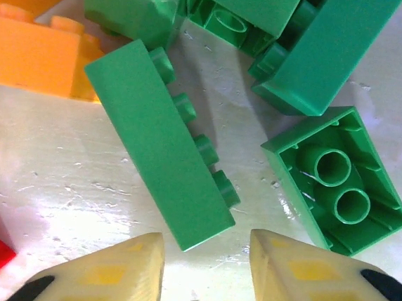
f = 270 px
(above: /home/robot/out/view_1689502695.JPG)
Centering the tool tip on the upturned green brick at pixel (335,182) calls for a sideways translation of 45 millimetres right.
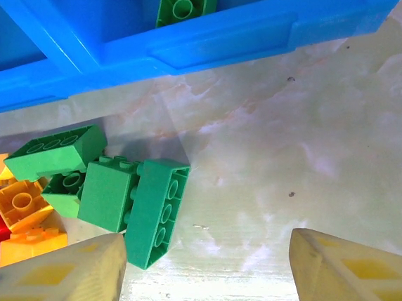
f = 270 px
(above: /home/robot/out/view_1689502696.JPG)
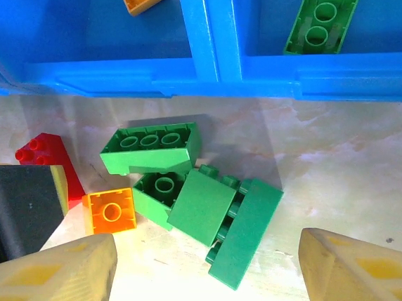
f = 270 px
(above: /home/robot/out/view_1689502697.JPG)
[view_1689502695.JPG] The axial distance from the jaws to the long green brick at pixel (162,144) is 6 millimetres.
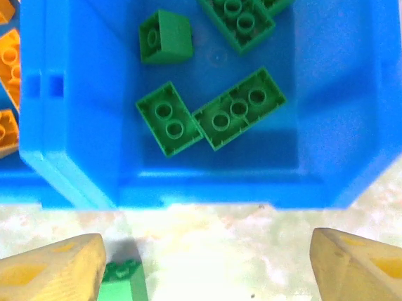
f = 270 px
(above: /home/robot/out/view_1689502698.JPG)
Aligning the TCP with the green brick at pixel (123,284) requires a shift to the left.
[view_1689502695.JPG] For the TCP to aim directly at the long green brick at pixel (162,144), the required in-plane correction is 14 millimetres left and 35 millimetres up.
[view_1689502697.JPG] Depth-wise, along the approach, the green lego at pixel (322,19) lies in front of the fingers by 120 millimetres.
